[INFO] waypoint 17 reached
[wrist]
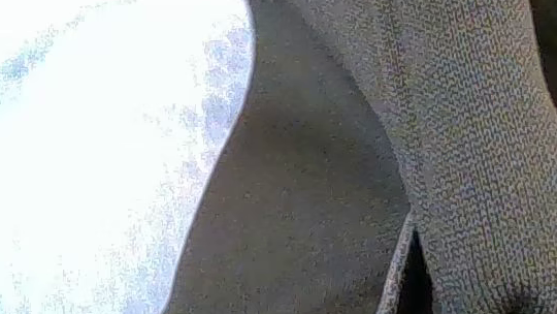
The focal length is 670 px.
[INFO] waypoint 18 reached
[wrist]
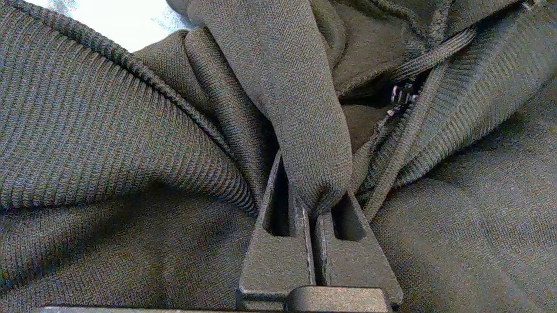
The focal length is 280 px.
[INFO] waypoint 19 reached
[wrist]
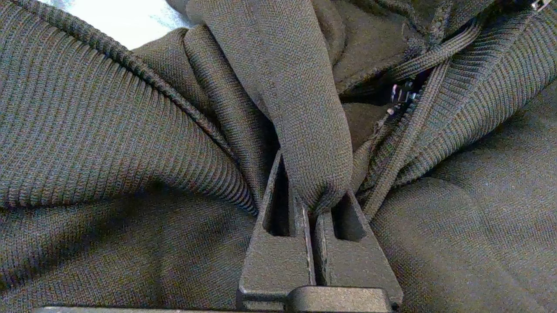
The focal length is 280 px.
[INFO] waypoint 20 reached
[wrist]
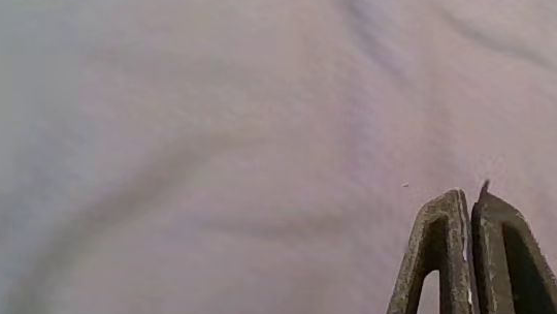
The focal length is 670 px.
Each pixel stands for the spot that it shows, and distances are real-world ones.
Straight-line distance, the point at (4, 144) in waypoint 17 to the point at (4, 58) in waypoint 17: 0.03 metres.
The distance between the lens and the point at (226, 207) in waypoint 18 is 0.12 metres.
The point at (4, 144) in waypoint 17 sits 0.19 metres from the camera.
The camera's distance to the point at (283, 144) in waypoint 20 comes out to 0.31 metres.
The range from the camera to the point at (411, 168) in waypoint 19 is 0.13 metres.
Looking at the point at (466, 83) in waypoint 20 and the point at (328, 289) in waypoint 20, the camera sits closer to the point at (328, 289) in waypoint 20.
